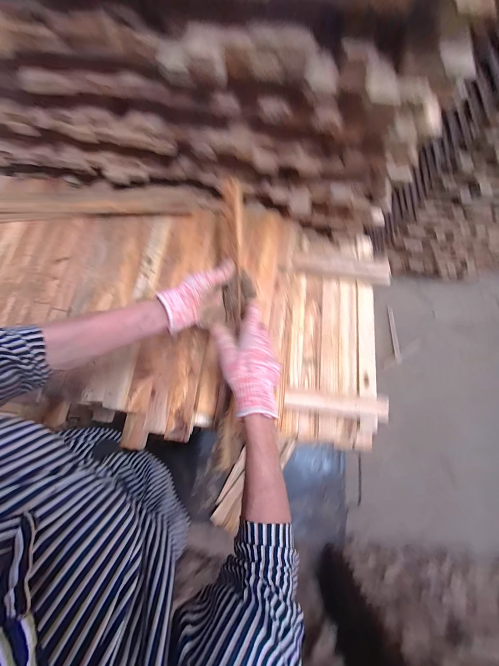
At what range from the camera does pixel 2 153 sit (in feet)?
1.83

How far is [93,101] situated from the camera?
1.513 ft

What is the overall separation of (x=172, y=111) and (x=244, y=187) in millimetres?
184

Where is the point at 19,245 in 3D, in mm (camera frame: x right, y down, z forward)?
(-520, -198, 560)

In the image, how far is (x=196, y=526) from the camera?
1.07 meters

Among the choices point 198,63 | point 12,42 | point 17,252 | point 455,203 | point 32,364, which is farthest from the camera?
point 455,203

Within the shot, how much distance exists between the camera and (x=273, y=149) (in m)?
0.47

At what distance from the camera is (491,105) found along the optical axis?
103.3cm

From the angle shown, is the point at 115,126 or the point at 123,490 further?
the point at 115,126

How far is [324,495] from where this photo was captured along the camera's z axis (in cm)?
115.3

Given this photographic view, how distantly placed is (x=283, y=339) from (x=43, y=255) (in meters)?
0.56

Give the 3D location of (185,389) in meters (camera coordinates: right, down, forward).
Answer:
(-0.120, 0.106, 0.464)

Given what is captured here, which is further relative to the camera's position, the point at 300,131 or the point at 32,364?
the point at 300,131

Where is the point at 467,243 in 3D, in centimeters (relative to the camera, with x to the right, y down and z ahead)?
(160.9, -65.9, 182.7)

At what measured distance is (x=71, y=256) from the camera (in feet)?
1.80

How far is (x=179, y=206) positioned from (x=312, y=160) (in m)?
0.29

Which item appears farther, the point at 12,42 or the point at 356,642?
the point at 356,642

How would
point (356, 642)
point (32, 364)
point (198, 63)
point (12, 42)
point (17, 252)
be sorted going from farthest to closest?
point (356, 642) > point (17, 252) > point (12, 42) > point (198, 63) > point (32, 364)

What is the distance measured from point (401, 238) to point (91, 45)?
6.559 ft

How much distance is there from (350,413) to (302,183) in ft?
1.59

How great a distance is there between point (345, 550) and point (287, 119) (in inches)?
76.46

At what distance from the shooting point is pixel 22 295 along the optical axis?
51.6 centimetres

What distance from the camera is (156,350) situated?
0.49 m
